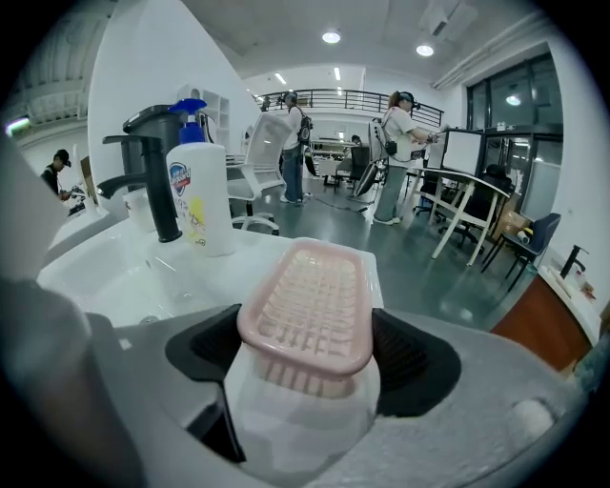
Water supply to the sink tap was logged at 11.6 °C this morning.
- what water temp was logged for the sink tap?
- 11.6 °C
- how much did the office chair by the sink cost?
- can't tell from the photo
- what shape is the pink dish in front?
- rectangular with rounded corners
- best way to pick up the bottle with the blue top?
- Grip it around the body, keeping it upright and clear of the pump head so nothing squirts out.
- How much distance lies between the spot at pixel [382, 227] and the pump bottle at [202, 205], point to point? Roughly is fine.
- About 175 cm, straight-line.
- Checking: how far is the spot at pixel [186, 241] from the spot at pixel [177, 239]? Roughly is fine.
- I get 3 cm.
